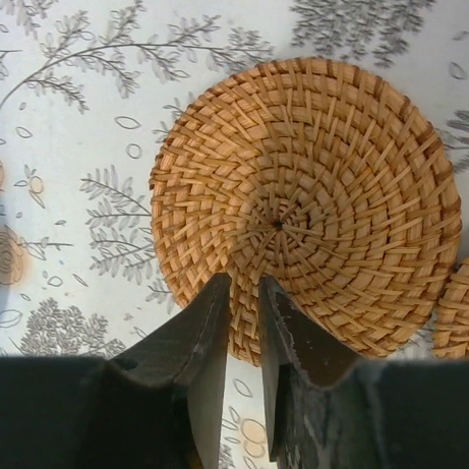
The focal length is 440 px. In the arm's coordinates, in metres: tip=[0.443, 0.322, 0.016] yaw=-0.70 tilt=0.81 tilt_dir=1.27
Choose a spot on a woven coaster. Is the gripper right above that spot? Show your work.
Woven coaster: at (306, 194)
Going straight down, the gripper lands at: (249, 280)
Gap right in the picture ≈ 0.020 m
Gap up in the picture ≈ 0.031 m
Picture right, in the arm's axes = (cos(yaw), sin(yaw)) = (cos(-0.70), sin(-0.70)) = (0.765, -0.644)
Picture up, in the arm's axes = (-sin(yaw), cos(yaw)) = (0.644, 0.765)
Move = gap right · picture right + gap up · picture up = 0.020 · (0.765, -0.644) + 0.031 · (0.644, 0.765) = (0.035, 0.011) m
New position = tip + move = (0.443, 0.322) + (0.035, 0.011) = (0.478, 0.333) m
Length of the move = √(0.035² + 0.011²) = 0.037 m
Lined up (within 0.02 m)? 0.037 ≥ 0.02, so no
